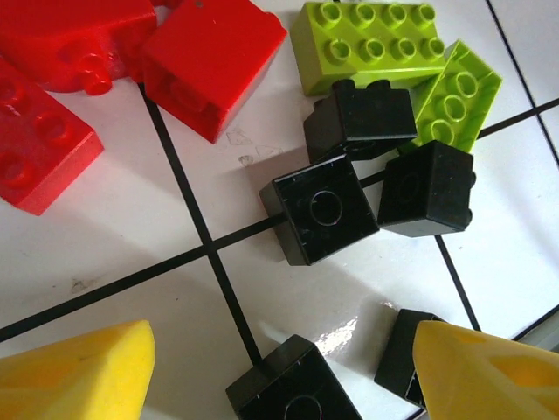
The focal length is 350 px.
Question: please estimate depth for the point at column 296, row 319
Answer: That's 13.5 centimetres.

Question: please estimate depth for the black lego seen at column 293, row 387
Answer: That's 10.9 centimetres.

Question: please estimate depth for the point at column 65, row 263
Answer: That's 11.4 centimetres.

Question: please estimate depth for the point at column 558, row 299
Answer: That's 17.8 centimetres.

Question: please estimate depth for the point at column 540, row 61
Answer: That's 20.3 centimetres.

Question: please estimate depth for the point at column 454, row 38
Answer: That's 18.5 centimetres.

